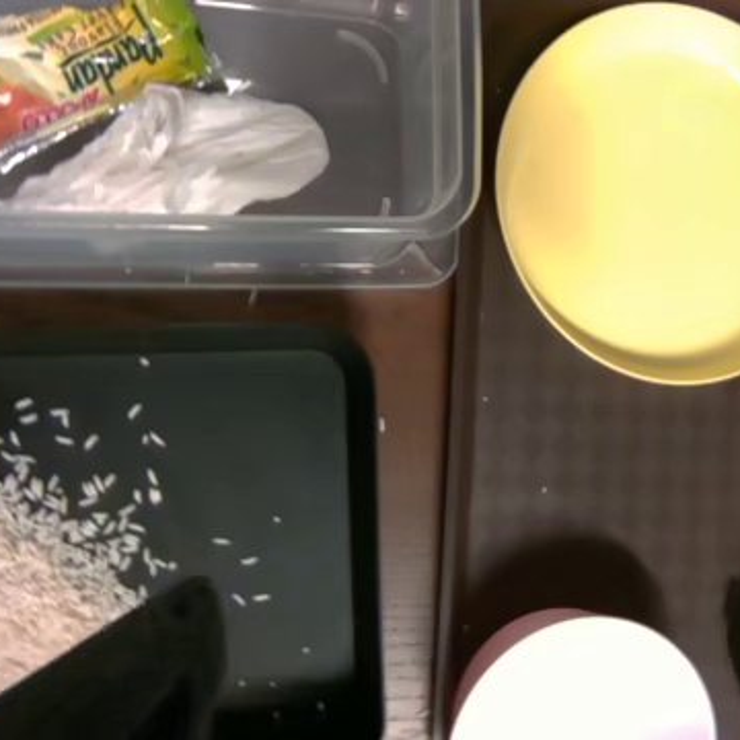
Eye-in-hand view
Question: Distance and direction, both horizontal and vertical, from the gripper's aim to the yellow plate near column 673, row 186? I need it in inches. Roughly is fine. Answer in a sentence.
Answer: Correction is 4 in right and 0 in up.

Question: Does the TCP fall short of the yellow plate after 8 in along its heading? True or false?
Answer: True

